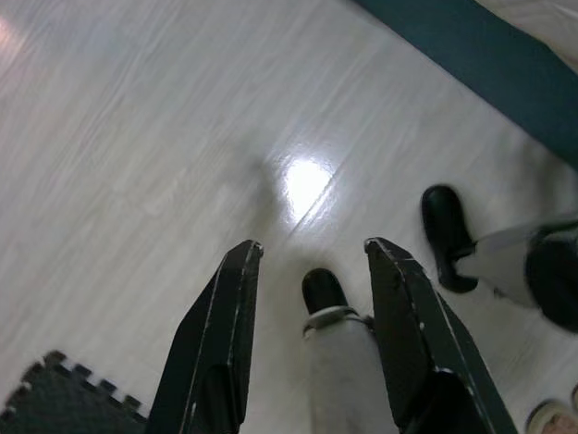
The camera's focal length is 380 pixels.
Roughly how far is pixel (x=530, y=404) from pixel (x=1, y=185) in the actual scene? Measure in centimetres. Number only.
106.3
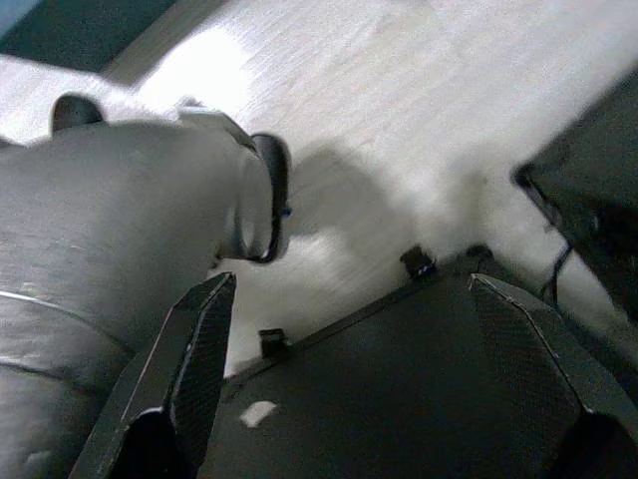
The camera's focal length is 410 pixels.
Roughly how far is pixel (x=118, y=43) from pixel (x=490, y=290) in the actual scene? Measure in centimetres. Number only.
57.9
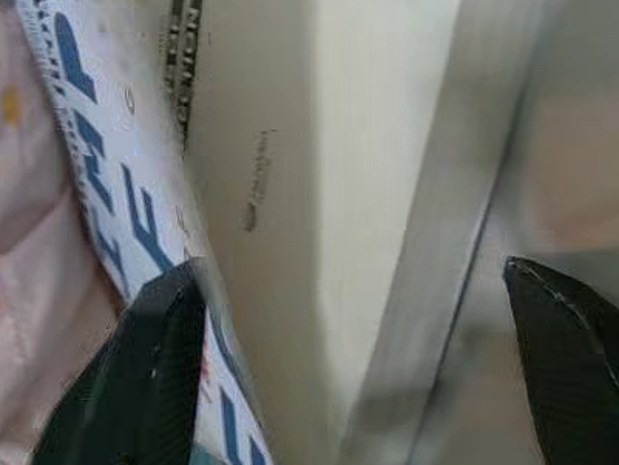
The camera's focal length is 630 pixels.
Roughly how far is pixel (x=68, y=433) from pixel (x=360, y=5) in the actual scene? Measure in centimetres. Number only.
7.7
